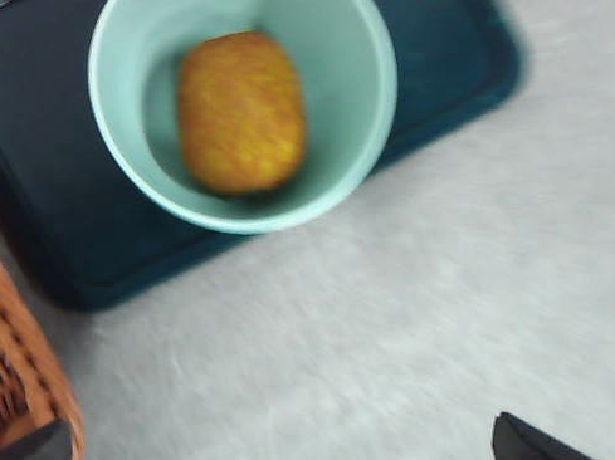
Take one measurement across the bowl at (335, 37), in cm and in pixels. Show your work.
True span ~ 12.3 cm
Edge pixels: (94, 113), (394, 113)
Span in pixels = 394 - 94 = 300 px
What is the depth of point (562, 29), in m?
0.304
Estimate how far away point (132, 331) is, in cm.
28.1
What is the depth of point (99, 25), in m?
0.226
